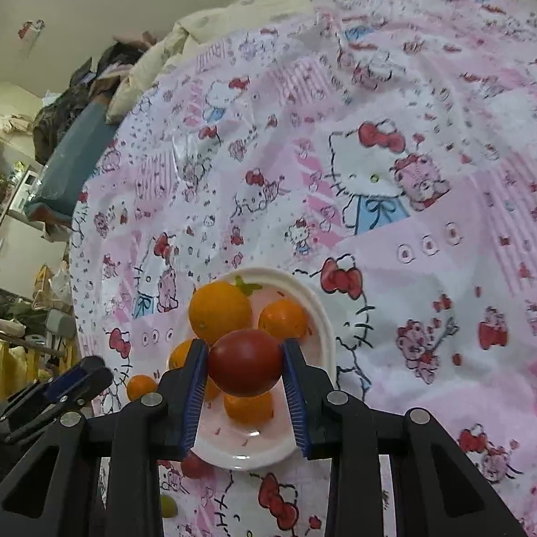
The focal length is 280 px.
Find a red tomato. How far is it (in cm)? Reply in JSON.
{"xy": [246, 358], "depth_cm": 10.6}
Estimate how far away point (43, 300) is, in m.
1.730
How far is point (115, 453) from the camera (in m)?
0.053
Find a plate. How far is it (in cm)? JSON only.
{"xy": [224, 443], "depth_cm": 23.4}
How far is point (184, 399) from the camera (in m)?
0.079
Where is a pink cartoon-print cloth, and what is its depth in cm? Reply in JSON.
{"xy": [412, 148], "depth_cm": 21.1}
